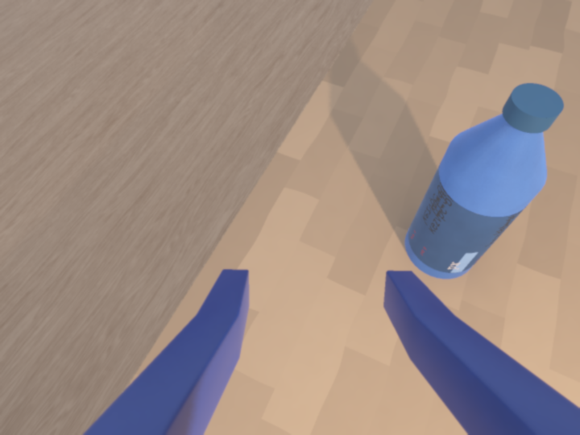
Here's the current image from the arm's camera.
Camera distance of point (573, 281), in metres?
0.388 metres
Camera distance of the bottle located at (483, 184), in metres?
0.274 metres
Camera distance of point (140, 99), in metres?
1.878 metres
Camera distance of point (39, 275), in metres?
1.423 metres
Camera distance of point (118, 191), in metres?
1.607 metres
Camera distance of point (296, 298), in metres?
0.383 metres
